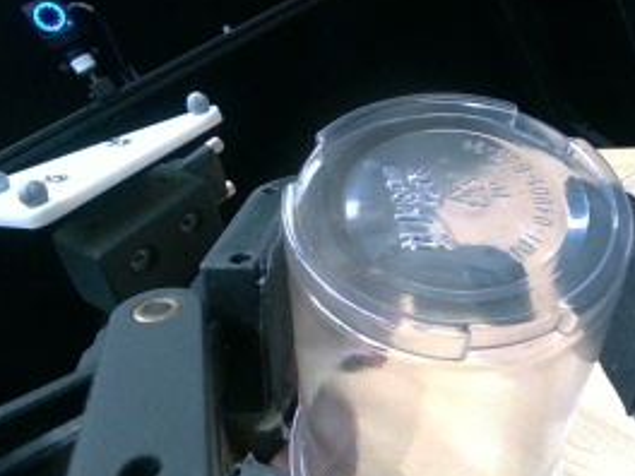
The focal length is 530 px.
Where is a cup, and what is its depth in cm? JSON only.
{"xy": [458, 219], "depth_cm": 8.1}
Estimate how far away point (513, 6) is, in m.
1.453
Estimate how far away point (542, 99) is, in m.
1.523
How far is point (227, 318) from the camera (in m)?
0.074
